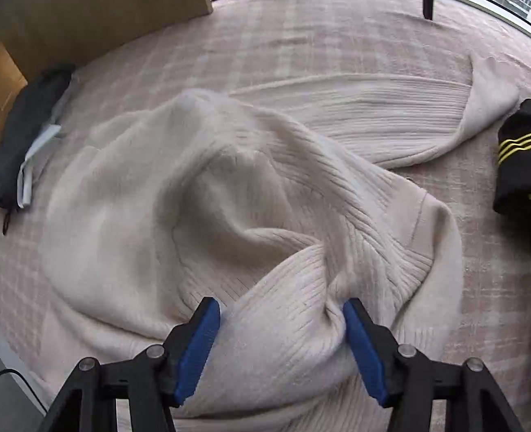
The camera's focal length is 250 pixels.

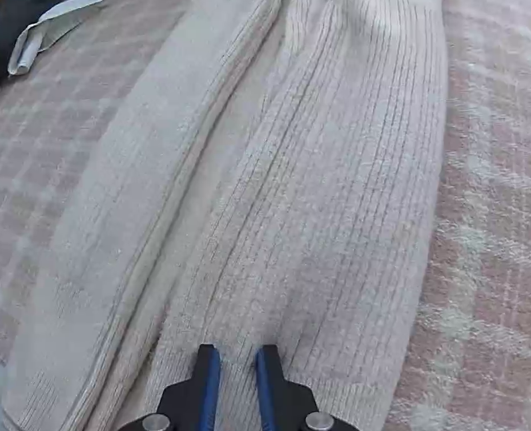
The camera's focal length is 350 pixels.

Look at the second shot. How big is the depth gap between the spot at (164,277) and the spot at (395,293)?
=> 2.7 cm.
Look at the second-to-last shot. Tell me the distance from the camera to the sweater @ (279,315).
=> 10.4 cm.
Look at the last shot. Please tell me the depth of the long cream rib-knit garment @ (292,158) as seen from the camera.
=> 15.2 cm.
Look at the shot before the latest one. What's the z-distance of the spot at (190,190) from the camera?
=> 13.3 cm.
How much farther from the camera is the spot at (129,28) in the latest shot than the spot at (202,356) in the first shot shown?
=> 22.9 cm.
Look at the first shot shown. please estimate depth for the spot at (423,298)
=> 11.7 cm.
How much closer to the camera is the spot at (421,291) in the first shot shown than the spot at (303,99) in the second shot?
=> 4.8 cm.
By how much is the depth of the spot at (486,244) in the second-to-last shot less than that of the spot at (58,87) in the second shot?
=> 14.9 cm.
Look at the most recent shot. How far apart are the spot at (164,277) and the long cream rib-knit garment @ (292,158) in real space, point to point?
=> 7.9 cm.
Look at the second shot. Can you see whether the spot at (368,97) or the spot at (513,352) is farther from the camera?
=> The spot at (368,97).
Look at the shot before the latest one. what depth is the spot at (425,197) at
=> 13.0 cm.
